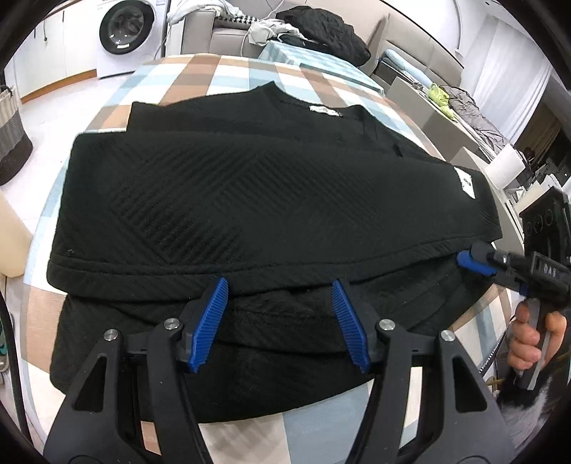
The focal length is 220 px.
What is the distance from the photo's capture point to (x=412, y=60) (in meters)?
2.116

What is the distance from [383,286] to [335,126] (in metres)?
0.273

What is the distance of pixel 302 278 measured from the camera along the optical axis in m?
0.157

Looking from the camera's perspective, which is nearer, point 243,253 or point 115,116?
point 243,253

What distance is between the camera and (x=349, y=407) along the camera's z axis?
4.78 inches

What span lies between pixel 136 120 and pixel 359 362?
0.295m

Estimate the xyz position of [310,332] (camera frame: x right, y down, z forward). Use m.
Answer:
(0.022, 0.076, 0.141)

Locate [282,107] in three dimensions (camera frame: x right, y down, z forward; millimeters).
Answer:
(5, -187, 318)

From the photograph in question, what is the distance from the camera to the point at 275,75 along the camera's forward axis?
42.8 cm

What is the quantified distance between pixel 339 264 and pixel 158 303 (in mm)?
137

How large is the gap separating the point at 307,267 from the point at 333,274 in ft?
0.075

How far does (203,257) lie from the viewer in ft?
0.465

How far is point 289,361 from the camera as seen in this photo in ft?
0.427

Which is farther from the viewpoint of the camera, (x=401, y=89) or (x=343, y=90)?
(x=401, y=89)

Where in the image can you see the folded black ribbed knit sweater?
(271, 211)

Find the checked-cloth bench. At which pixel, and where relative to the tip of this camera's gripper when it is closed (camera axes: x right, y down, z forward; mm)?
(221, 75), offset (-117, -342, 235)

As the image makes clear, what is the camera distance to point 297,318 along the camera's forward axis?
14.4 centimetres

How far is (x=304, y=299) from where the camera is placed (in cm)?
15.3

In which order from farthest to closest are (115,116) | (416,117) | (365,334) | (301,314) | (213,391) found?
(416,117) > (115,116) > (301,314) > (213,391) > (365,334)
